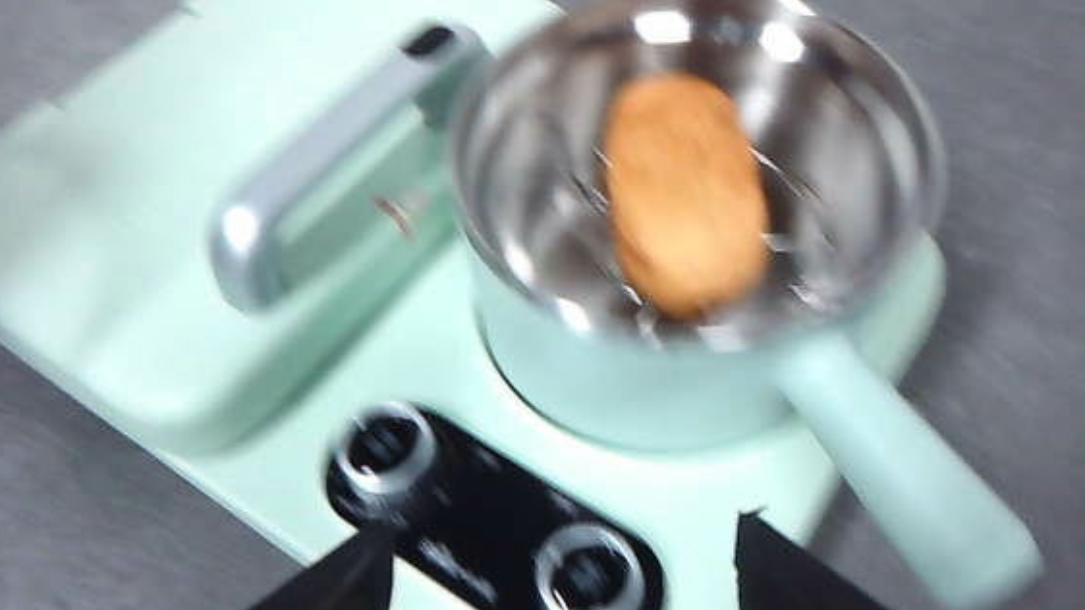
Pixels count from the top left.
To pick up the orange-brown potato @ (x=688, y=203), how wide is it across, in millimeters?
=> Approx. 48mm
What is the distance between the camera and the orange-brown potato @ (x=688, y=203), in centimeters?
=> Approx. 28cm
